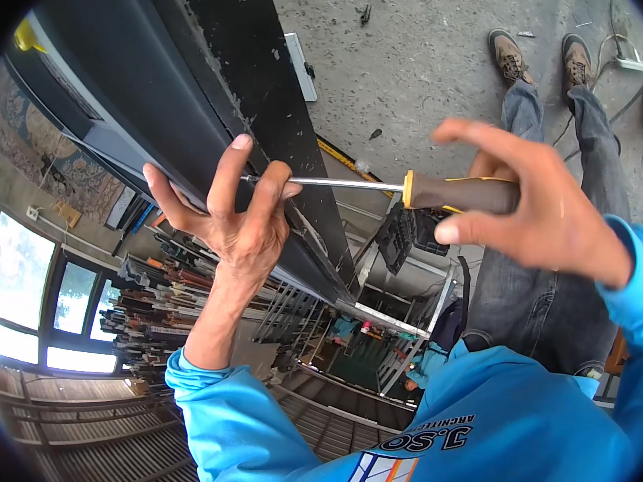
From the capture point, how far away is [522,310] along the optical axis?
0.28 meters

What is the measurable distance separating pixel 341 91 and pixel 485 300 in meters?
1.01

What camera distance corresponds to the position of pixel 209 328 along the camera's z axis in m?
0.26

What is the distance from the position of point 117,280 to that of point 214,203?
267.3 centimetres

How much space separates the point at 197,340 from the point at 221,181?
22.4 cm

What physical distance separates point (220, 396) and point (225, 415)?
0.095 feet

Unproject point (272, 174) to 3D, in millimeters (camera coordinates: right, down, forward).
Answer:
(-36, -48, 173)

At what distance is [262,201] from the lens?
0.17 m

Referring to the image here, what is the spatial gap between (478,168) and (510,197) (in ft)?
0.13

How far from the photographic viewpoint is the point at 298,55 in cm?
80.2

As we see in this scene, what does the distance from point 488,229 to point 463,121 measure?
0.230 feet

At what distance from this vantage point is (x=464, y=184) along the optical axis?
5.34 inches

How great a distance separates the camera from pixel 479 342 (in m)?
0.32

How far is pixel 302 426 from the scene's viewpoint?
3.63 m

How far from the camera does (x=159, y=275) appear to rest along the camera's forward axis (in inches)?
79.08

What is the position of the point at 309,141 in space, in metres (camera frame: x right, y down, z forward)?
(-0.014, -0.109, 0.255)

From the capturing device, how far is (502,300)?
0.31 meters

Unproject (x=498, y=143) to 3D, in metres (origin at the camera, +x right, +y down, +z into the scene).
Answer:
(0.102, -0.056, 0.107)
